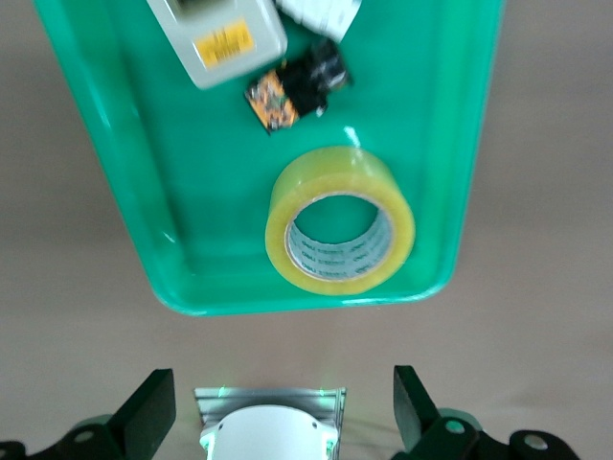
**Question:** Is the distance from the camera to point (522, 350) greater than the distance to the tape? If something is missing from the image, reply 'NOT_FOUND'.
**Answer:** yes

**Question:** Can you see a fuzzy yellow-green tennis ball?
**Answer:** no

**Question:** Give an estimate of the distance between point (214, 357) and point (441, 243). Give it in cm.
**Answer:** roughly 28.3 cm

